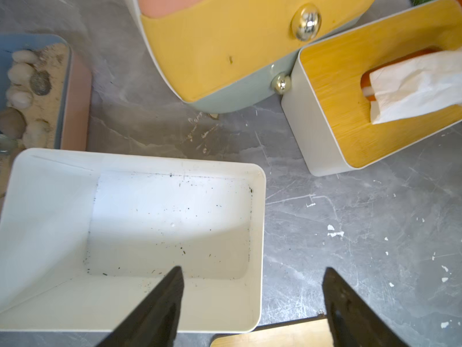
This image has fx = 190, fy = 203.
Query: So is the pebble tray at 31,90 left of the fingers, or right of them?
[A] left
[B] right
Result: A
Query: So is the wooden lid at 331,90 left of the fingers, or right of them?
[A] right
[B] left
Result: A
Query: If the gripper moves 34 cm in the direction it points, is it still short of the wooden lid at 331,90, or not?
[A] Yes
[B] No
Result: B
